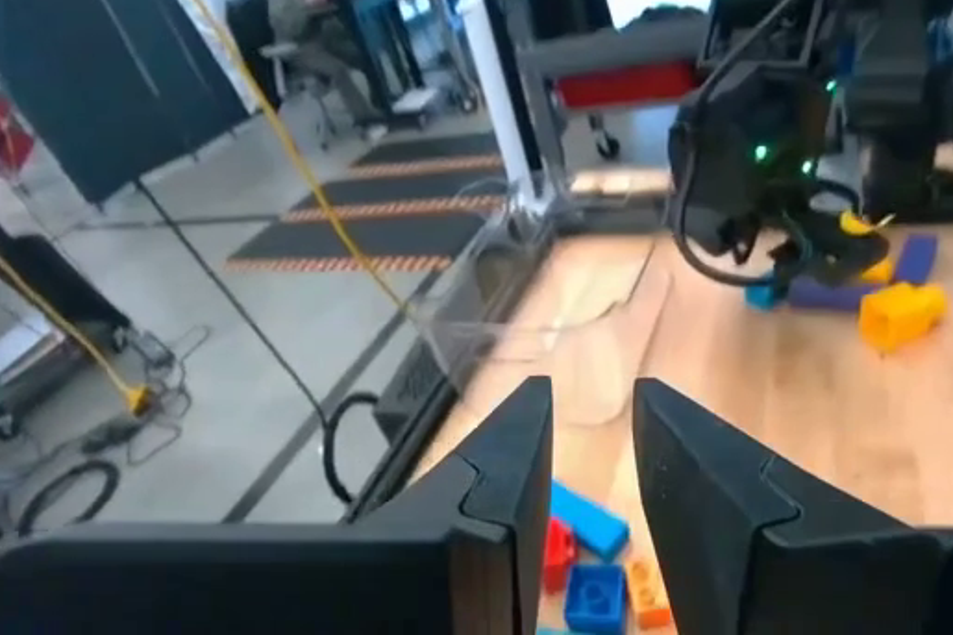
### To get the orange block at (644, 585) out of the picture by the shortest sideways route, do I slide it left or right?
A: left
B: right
B

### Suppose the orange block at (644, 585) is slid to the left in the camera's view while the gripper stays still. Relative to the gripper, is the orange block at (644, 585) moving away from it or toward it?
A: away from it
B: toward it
B

